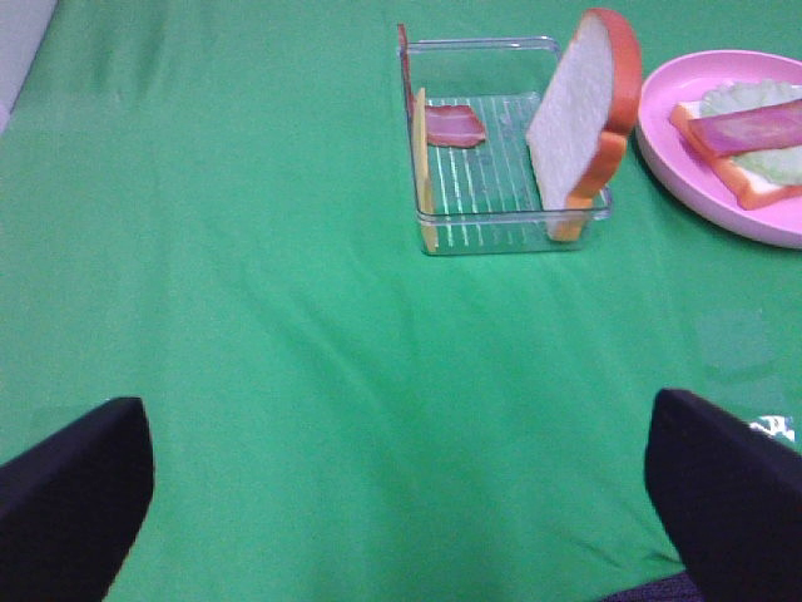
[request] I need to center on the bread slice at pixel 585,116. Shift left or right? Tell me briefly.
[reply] Right!
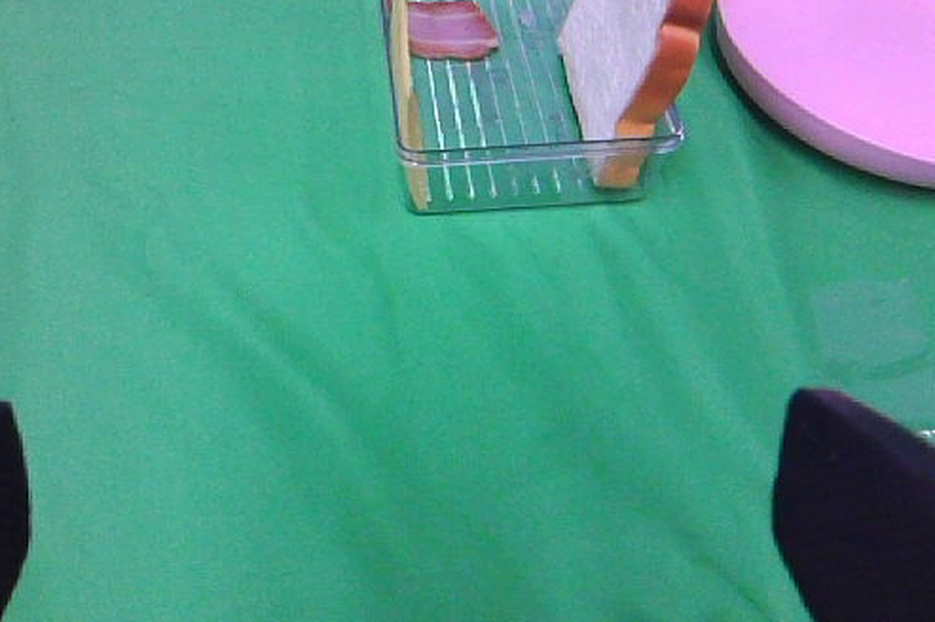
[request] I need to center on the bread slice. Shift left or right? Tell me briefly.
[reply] Right!
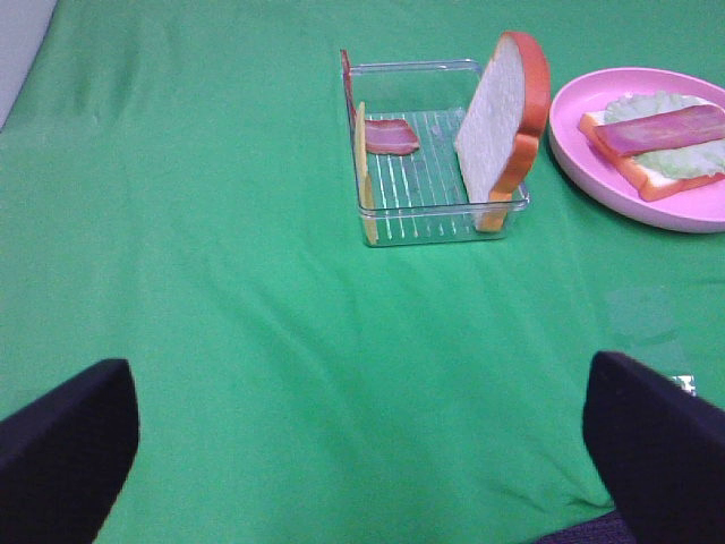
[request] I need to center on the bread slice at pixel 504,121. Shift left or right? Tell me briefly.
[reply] Right!
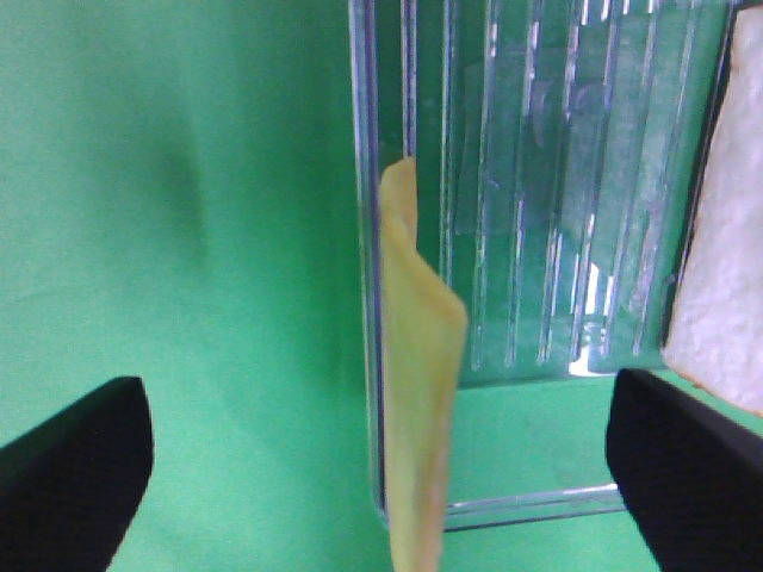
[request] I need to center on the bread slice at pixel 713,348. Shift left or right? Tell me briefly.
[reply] Right!
